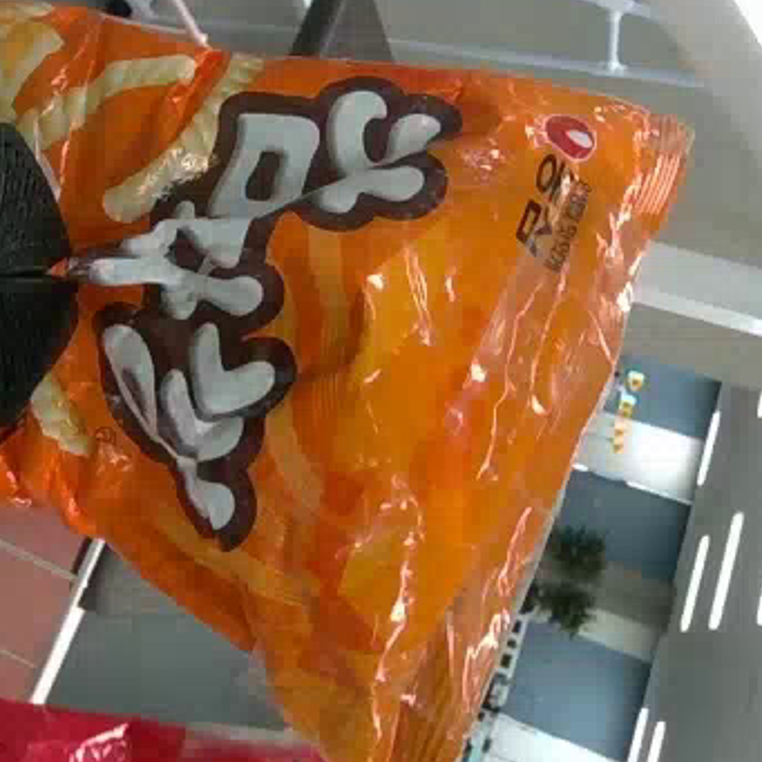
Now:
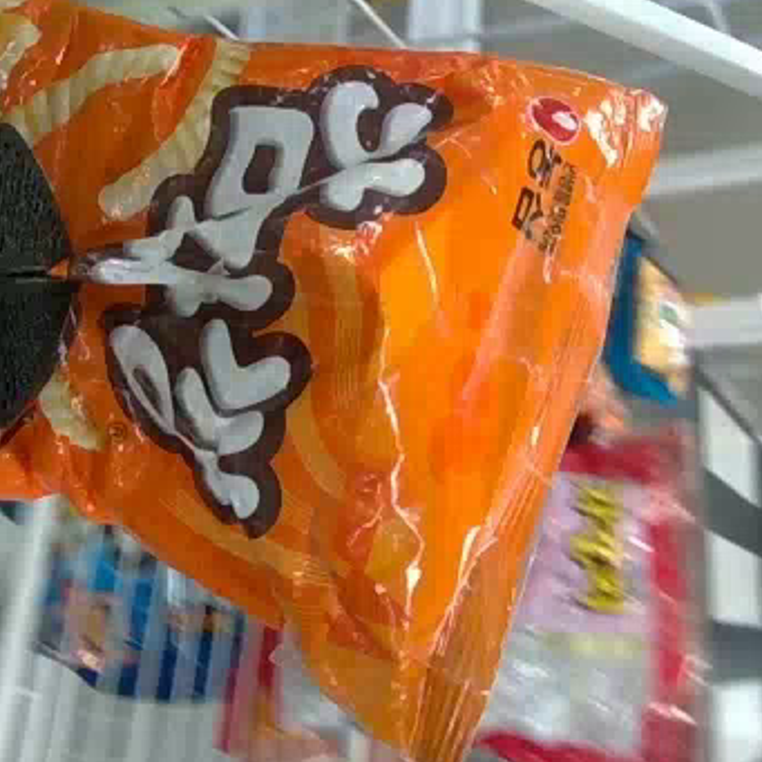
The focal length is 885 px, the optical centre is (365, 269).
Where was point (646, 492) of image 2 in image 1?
out of view
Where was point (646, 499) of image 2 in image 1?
out of view
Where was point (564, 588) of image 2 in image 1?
out of view
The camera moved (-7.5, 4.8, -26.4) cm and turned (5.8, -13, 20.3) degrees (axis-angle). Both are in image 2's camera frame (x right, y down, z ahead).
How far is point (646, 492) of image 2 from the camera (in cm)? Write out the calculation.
Match in image 1: out of view, so can't triangulate
Depth ≈ 42.7 cm
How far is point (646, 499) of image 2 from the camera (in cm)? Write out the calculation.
Match in image 1: out of view, so can't triangulate
Depth ≈ 42.5 cm
